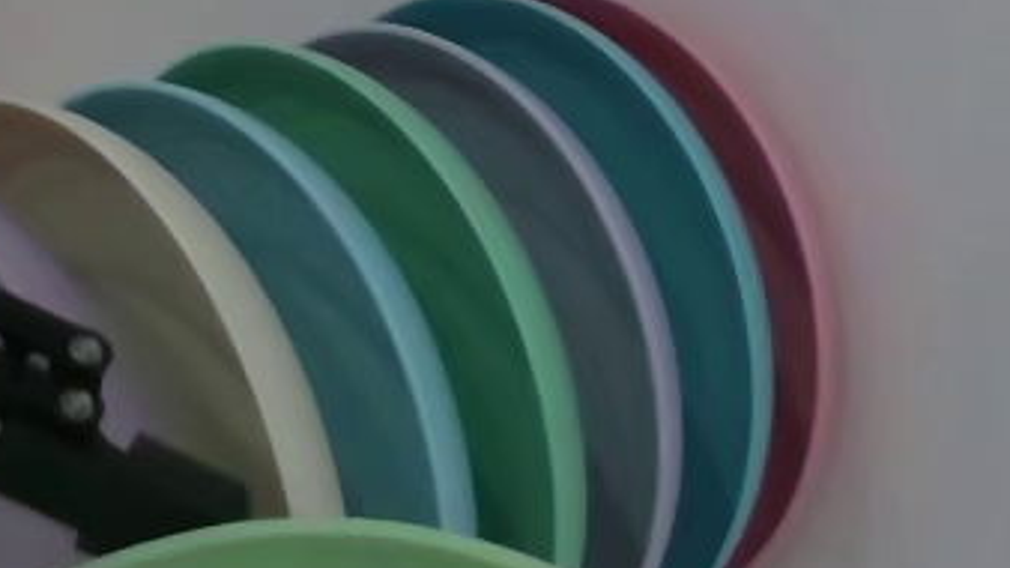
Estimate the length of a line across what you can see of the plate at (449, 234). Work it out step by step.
Real span ≈ 13.7 cm
Opposite edges: (269, 49), (584, 507)
Span in the image = √((584 - 269)² + (507 - 49)²) = 556 px
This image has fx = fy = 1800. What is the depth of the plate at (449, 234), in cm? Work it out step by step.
Distance from the camera = focal length · real span / span in the image = 1800 · 13.7 / 556 = 44.4 cm
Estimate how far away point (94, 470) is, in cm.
28.8
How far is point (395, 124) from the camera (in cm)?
42.2
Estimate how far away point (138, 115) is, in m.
0.43
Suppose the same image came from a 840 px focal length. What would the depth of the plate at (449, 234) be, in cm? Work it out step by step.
Distance from the camera = focal length · real span / span in the image = 840 · 13.7 / 556 = 20.7 cm
